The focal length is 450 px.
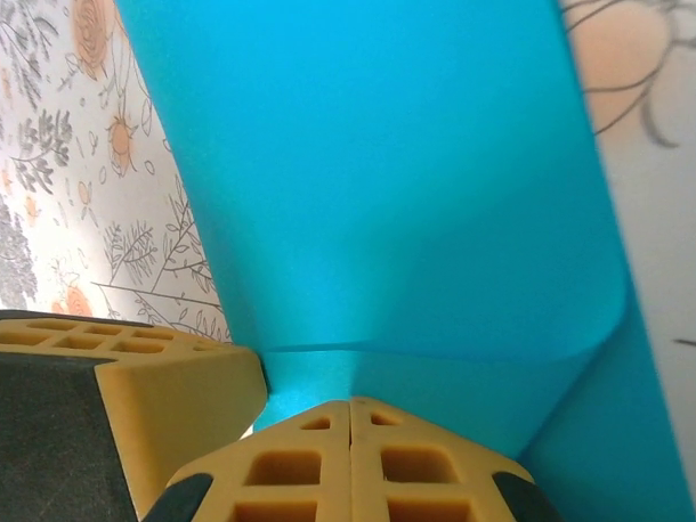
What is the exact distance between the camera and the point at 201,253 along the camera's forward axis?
12.6 cm

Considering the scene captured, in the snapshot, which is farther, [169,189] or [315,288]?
[169,189]

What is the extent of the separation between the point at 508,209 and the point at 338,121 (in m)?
0.034

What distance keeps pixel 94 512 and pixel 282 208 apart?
6.8 cm

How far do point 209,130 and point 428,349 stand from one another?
0.238ft

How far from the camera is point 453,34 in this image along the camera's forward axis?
6.2 cm

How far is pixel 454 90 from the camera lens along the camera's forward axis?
0.209 ft

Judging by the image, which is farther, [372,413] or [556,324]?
[372,413]

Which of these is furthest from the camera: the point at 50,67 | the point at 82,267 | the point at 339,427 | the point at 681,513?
the point at 82,267

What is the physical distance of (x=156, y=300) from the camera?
0.505ft

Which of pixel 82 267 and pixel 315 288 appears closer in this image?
pixel 315 288

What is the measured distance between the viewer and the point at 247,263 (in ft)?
0.359

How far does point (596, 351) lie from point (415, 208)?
0.108 feet

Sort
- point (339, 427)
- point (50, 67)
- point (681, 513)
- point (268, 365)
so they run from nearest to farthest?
point (681, 513)
point (339, 427)
point (268, 365)
point (50, 67)

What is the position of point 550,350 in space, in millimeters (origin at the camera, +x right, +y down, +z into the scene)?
(28, 13, 63)

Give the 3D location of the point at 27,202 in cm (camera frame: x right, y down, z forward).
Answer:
(-17.6, -3.2, 24.6)

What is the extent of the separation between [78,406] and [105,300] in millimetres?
122

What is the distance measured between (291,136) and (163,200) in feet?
0.210

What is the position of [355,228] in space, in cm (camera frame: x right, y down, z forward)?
(0.1, -0.6, 8.3)

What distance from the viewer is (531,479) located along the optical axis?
6.3 cm

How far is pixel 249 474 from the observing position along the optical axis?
2.57 inches

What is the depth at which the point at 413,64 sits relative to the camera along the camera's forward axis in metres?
0.067

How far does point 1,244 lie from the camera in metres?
0.321
